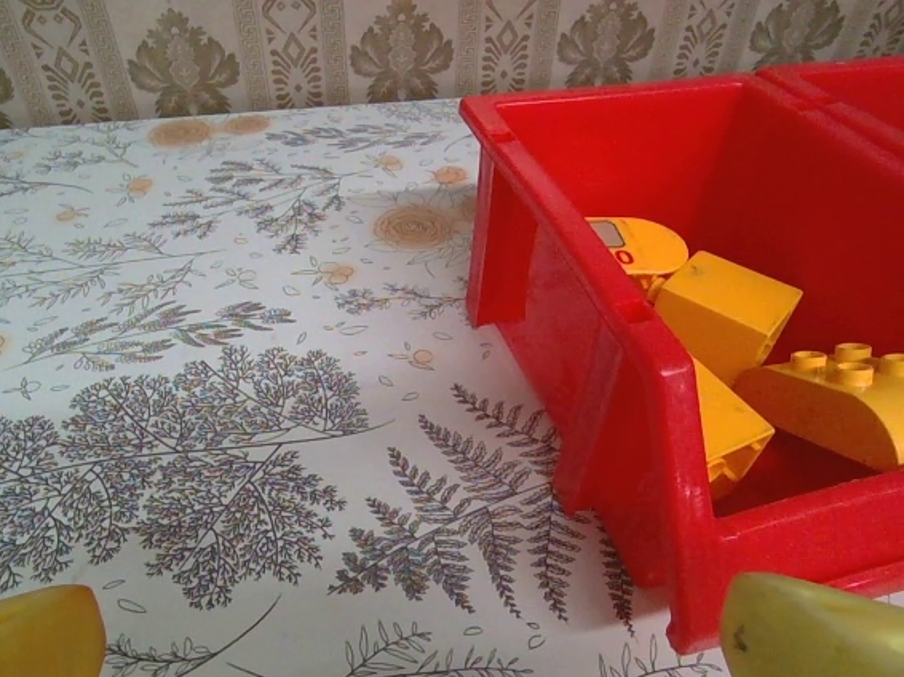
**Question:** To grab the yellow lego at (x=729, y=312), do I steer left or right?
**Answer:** Right.

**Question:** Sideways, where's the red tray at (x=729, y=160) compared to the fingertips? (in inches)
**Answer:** Right: 5.1 in.

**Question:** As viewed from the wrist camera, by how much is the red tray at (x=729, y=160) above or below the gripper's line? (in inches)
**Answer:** Up: 1.8 in.

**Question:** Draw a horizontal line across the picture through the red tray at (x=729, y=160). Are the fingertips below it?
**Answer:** Yes.

